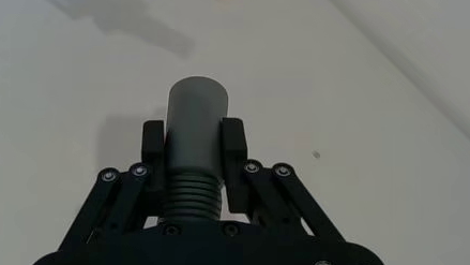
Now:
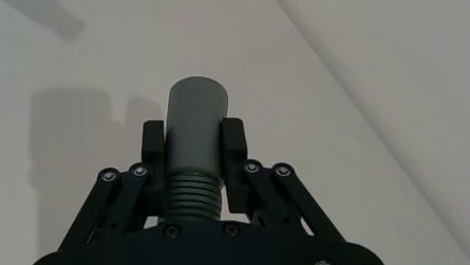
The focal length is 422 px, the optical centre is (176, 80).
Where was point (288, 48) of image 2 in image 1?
[368, 81]
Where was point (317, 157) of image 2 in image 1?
[421, 201]
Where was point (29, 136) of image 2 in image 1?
hidden
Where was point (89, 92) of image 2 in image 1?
hidden
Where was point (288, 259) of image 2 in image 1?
on the gripper
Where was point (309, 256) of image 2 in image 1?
on the gripper
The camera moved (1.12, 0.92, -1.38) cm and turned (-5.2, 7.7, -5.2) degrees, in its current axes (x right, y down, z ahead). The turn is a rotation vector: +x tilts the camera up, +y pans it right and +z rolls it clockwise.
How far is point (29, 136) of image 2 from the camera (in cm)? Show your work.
In image 1: hidden, so can't triangulate
Depth ≈ 25.5 cm
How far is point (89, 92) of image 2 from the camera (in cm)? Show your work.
In image 1: hidden, so can't triangulate
Depth ≈ 28.4 cm
